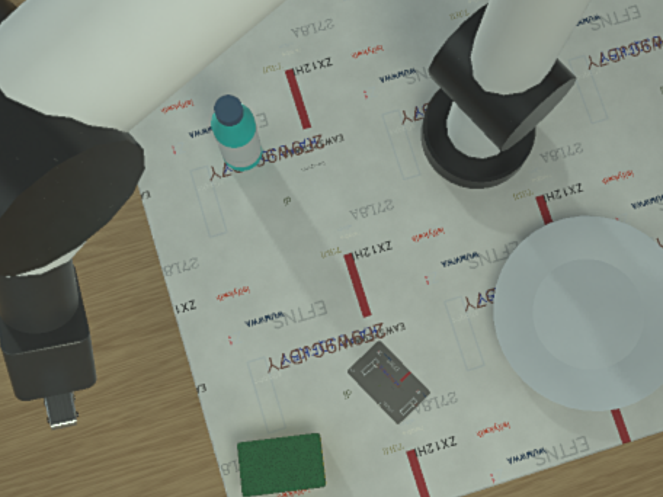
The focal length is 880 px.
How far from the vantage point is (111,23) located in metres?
0.42

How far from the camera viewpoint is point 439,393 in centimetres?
100.4

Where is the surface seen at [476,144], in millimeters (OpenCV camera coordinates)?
(162, -116, 993)

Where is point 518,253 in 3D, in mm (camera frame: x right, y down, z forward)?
(218, 6, 1024)

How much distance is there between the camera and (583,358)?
1.01 metres

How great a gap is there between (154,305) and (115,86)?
141.7 cm

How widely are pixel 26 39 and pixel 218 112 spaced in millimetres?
515

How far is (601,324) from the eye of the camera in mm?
1016

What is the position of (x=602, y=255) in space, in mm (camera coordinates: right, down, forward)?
(320, 8, 1033)

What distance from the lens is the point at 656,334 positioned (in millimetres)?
1008

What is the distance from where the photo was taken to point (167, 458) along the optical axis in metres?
1.74

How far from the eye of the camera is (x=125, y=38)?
1.373ft

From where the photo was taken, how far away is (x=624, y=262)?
40.54 inches

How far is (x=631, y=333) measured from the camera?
101.4 cm
